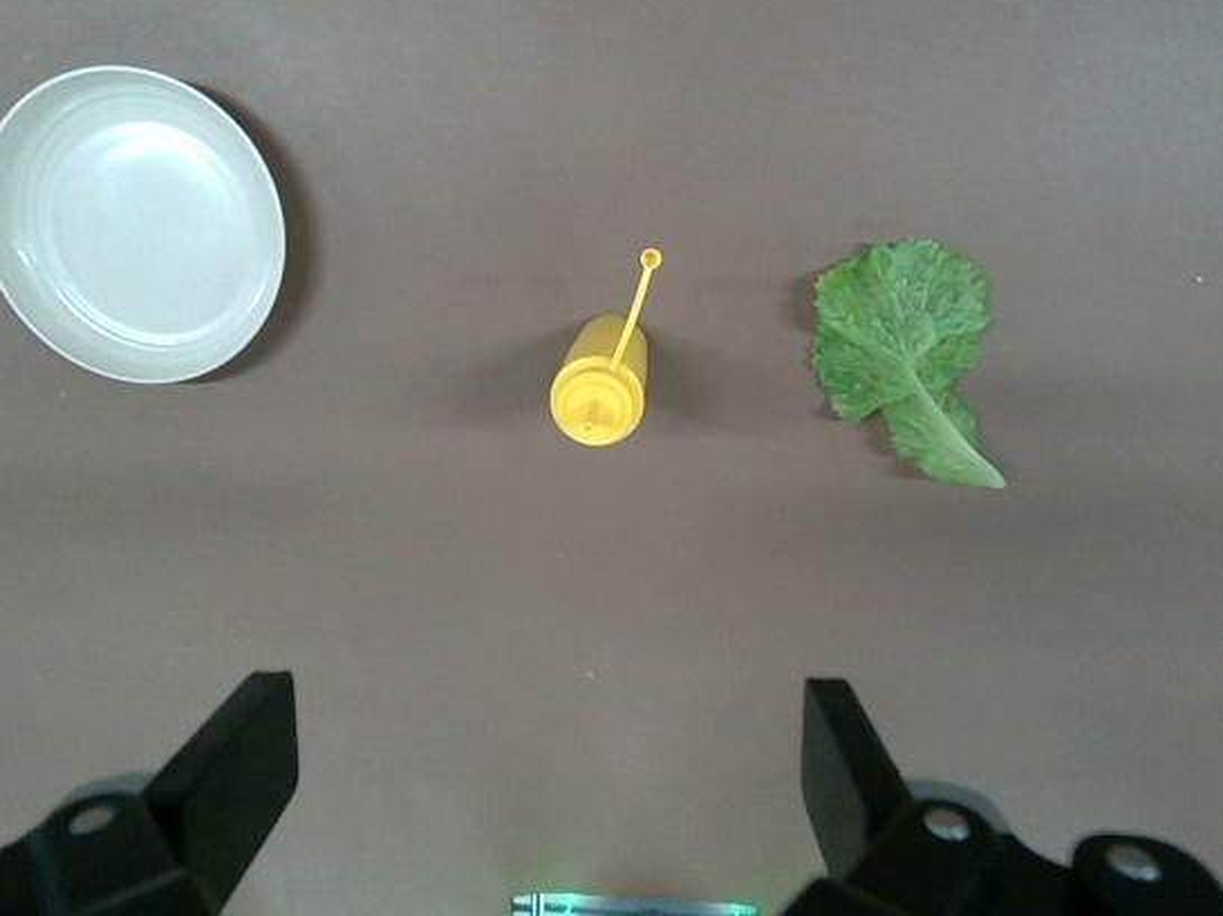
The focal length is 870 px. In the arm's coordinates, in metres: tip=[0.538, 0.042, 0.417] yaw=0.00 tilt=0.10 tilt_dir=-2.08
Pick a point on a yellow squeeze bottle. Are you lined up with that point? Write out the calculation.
Yellow squeeze bottle: pixel (596, 395)
Where the gripper would land: (615, 392)
Error right in the picture ≈ -0.009 m
Error up in the picture ≈ -0.002 m
Picture right, in the arm's axes = (cos(yaw), sin(yaw)) = (cos(0.00), sin(0.00)) = (1.000, 0.000)
Picture up, in the arm's axes = (-sin(yaw), cos(yaw)) = (0.000, 1.000)
Move = error right × picture right + error up × picture up = -0.009 × (1.000, 0.000) + (-0.002) × (0.000, 1.000) = (-0.009, -0.002) m
Goal = tip + move = (0.538, 0.042) + (-0.009, -0.002) = (0.529, 0.040) m
Length of the move = √((-0.009)² + (-0.002)²) = 0.009 m
Lined up (within 0.02 m)? 0.009 < 0.02, so yes
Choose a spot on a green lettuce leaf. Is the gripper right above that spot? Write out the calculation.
Green lettuce leaf: pixel (906, 321)
Where the gripper would land: (615, 392)
Error right in the picture ≈ 0.177 m
Error up in the picture ≈ 0.016 m
Picture right, in the arm's axes = (cos(yaw), sin(yaw)) = (cos(0.00), sin(0.00)) = (1.000, 0.000)
Picture up, in the arm's axes = (-sin(yaw), cos(yaw)) = (0.000, 1.000)
Move = error right × picture right + error up × picture up = 0.177 × (1.000, 0.000) + 0.016 × (0.000, 1.000) = (0.177, 0.016) m
Goal = tip + move = (0.538, 0.042) + (0.177, 0.016) = (0.715, 0.058) m
Length of the move = √(0.177² + 0.016²) = 0.178 m
Lined up (within 0.02 m)? 0.178 ≥ 0.02, so no
